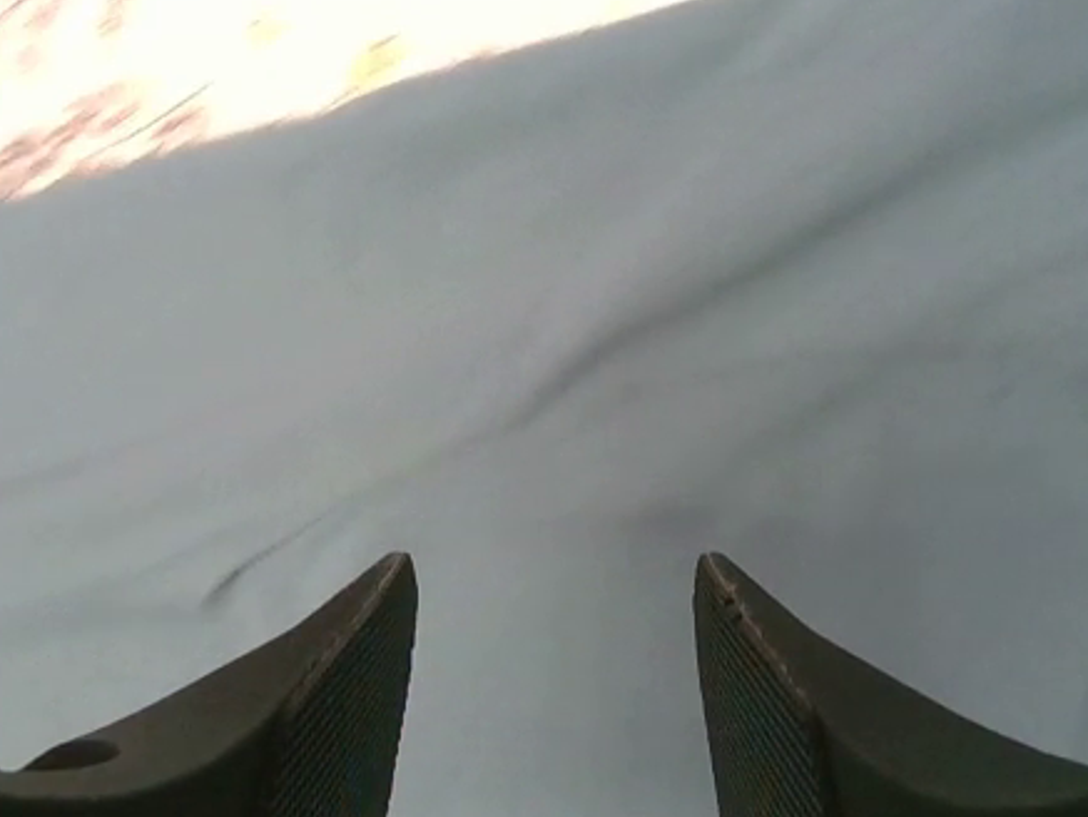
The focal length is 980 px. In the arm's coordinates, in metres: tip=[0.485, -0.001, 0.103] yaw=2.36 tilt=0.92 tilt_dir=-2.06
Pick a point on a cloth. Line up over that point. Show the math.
Cloth: at (905, 270)
Where the gripper would land: (687, 527)
Offset right in the image ≈ 0.049 m
Offset up in the image ≈ 0.057 m
Image right, in the arm's axes = (cos(yaw), sin(yaw)) = (cos(2.36), sin(2.36)) = (-0.710, 0.704)
Image up, in the arm's axes = (-sin(yaw), cos(yaw)) = (-0.704, -0.710)
Move = offset right × image right + offset up × image up = 0.049 × (-0.710, 0.704) + 0.057 × (-0.704, -0.710) = (-0.075, -0.006) m
New position = tip + move = (0.485, -0.001) + (-0.075, -0.006) = (0.410, -0.007) m
Distance to move = √((-0.075)² + (-0.006)²) = 0.075 m
Already lined up (within 0.02 m)? 0.075 ≥ 0.02, so no
